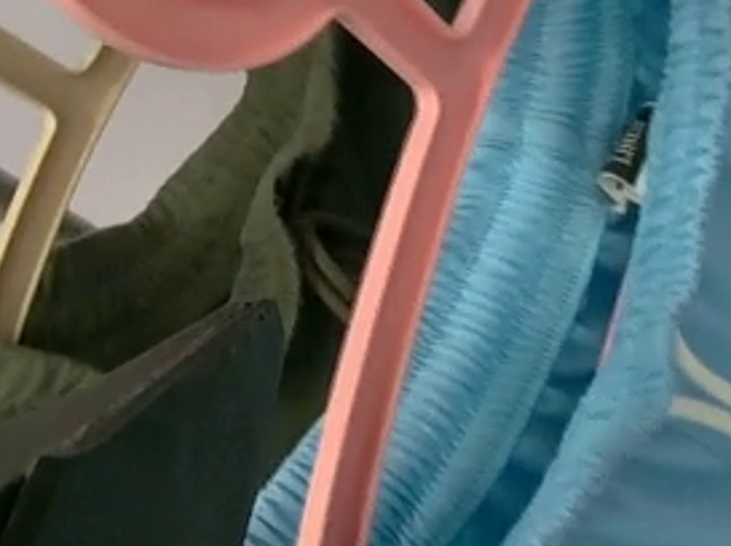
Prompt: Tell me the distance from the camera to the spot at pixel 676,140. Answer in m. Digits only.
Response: 0.274

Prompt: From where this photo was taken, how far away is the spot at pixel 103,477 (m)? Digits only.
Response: 0.101

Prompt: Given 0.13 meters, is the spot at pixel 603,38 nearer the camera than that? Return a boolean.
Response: false

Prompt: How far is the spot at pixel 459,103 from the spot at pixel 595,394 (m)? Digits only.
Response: 0.082

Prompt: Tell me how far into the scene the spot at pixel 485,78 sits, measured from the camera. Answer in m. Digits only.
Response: 0.248

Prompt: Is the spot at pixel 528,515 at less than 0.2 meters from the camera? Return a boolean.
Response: false

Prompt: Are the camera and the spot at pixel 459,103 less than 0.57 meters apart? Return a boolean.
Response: true

